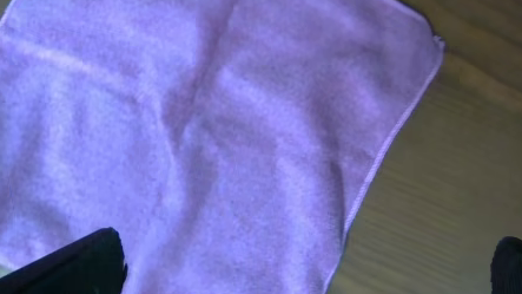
**Question:** How far forward is the purple cloth @ (210, 72), measured from the fingertips along where the gripper points? Answer in a sentence.
**Answer:** I'd say 7.4 inches.

**Question:** How far must the arm move sideways so the gripper is aligned with the purple cloth @ (210, 72)? Tell me briefly.
**Answer:** 2.7 inches to the left, approximately.

